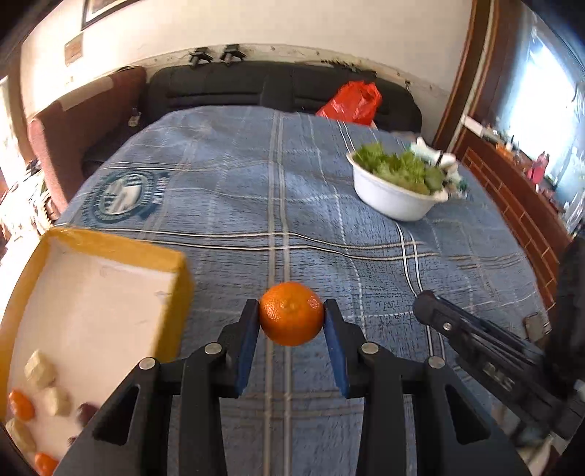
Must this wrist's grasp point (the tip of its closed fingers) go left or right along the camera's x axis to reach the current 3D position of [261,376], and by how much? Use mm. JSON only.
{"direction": "left", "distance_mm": 23}

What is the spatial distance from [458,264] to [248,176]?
320 millimetres

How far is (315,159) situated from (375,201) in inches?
6.16

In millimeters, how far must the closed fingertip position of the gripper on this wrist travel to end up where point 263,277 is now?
82

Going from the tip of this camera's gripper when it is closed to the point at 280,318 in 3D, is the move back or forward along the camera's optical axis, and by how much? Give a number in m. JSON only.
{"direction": "back", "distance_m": 0.026}

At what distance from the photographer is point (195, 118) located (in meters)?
0.428

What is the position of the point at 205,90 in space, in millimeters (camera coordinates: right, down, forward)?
(-517, -940, 1042)

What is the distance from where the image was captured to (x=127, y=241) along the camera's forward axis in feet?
0.540

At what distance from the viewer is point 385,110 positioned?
3.690ft

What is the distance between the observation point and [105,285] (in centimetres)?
17.0

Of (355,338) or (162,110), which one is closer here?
(355,338)

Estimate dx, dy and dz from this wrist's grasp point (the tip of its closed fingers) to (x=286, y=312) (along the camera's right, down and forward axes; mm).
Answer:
(-2, -3, -25)

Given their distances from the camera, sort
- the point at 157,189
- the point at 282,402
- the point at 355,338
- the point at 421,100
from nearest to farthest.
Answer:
the point at 355,338 → the point at 282,402 → the point at 157,189 → the point at 421,100

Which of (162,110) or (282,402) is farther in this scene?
(162,110)

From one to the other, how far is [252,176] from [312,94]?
115.3cm

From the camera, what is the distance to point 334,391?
14.8cm

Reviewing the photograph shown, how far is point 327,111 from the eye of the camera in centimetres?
90.7

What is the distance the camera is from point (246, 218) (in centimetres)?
24.1

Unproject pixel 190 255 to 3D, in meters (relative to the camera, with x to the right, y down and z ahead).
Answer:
(-0.103, 0.009, 0.213)

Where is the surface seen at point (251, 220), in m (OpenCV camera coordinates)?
(-0.044, -0.028, 0.241)

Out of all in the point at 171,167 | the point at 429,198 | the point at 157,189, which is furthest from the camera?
the point at 171,167

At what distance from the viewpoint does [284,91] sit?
1.093 metres

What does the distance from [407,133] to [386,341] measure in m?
1.431

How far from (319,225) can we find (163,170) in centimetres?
25.6

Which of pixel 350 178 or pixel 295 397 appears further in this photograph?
pixel 350 178

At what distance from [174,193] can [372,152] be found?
269mm

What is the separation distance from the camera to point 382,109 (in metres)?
1.123
